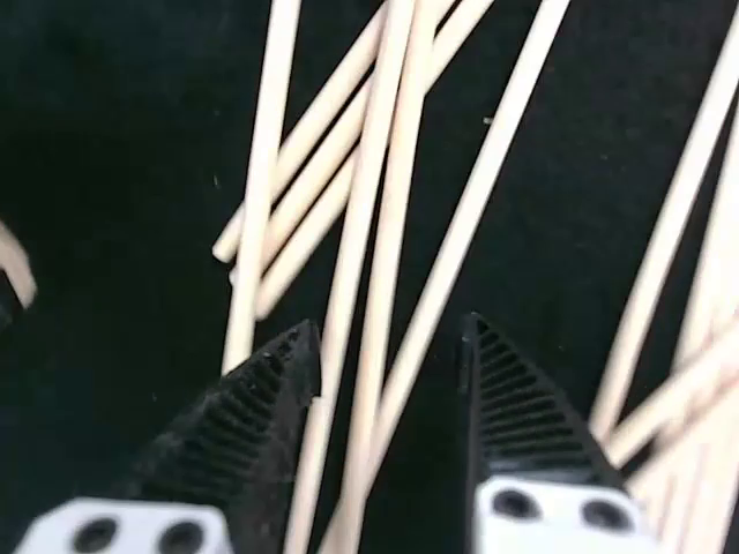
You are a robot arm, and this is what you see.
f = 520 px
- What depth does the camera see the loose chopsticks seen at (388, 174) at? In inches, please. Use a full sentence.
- Measured from the camera, the loose chopsticks seen at (388, 174) is 4.9 inches away.
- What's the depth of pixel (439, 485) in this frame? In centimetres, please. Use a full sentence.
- In this image, the depth of pixel (439, 485) is roughly 14.1 centimetres.
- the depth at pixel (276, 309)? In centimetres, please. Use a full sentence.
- The estimated depth of pixel (276, 309) from the camera is 13.2 centimetres.
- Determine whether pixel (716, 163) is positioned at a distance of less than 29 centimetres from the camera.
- Yes.
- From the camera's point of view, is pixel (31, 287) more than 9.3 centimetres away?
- Yes.
